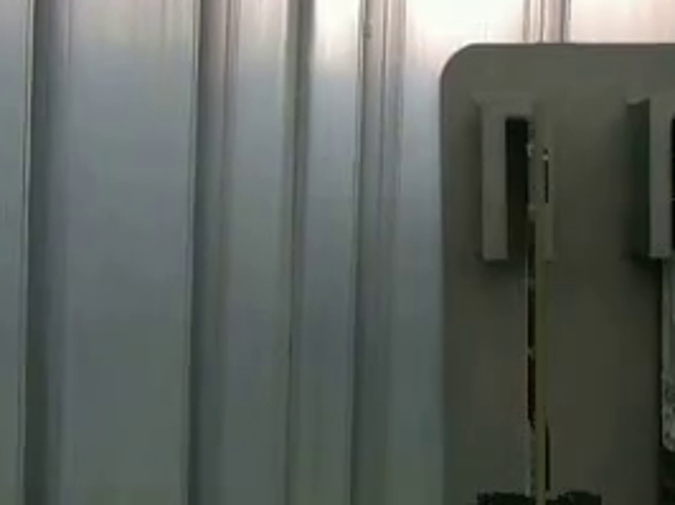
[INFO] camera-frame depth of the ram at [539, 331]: 22.6 centimetres
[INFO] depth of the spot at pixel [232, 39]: 24.6 centimetres
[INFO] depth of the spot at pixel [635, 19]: 23.3 centimetres
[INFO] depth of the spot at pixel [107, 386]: 25.3 centimetres
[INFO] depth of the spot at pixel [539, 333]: 22.6 centimetres
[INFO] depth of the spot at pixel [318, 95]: 24.4 centimetres
